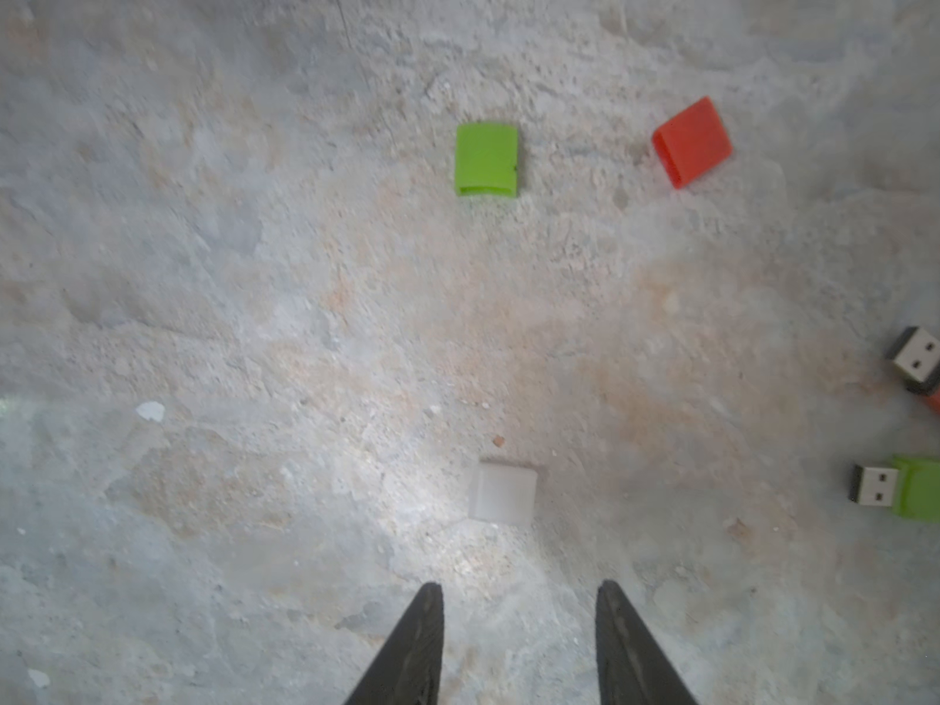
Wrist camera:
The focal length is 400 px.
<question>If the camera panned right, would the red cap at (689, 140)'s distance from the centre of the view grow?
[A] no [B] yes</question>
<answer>A</answer>
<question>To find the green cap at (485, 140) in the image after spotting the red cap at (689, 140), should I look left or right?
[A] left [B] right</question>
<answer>A</answer>
